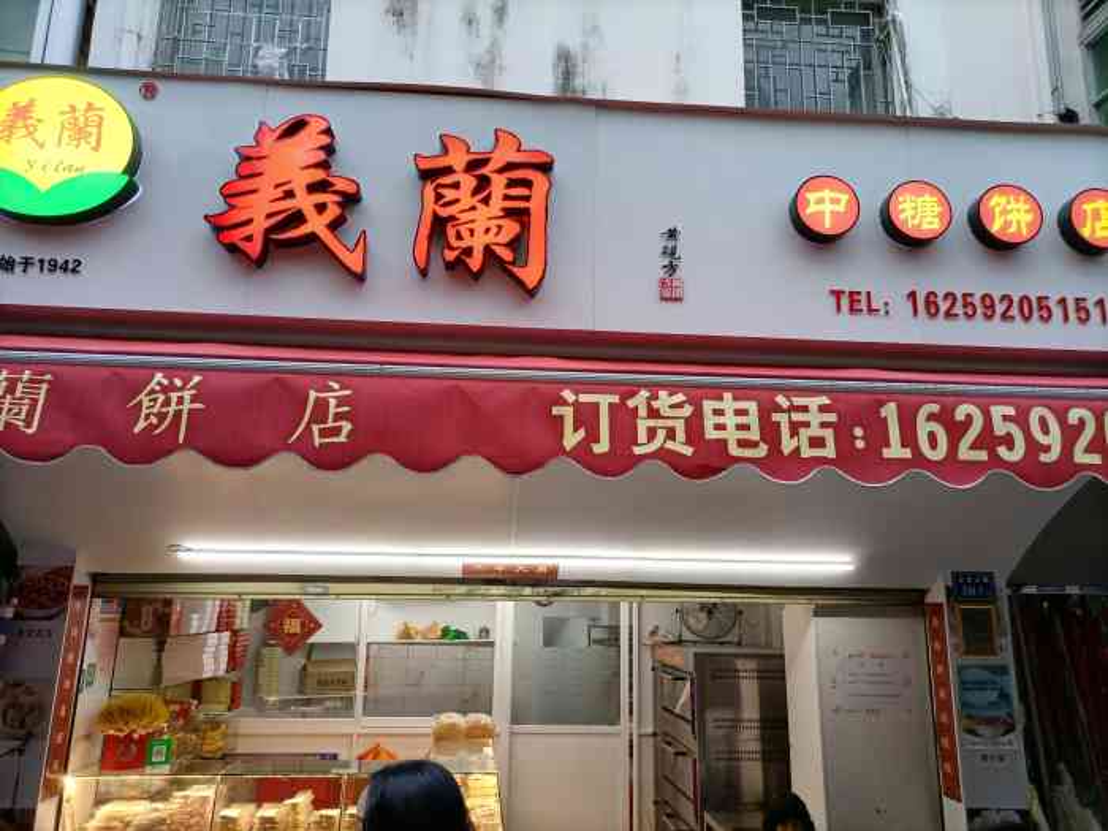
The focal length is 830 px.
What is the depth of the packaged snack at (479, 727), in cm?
381.0
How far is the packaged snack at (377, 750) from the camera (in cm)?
384.5
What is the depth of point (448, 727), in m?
3.75
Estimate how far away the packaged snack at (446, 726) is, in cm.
380.0
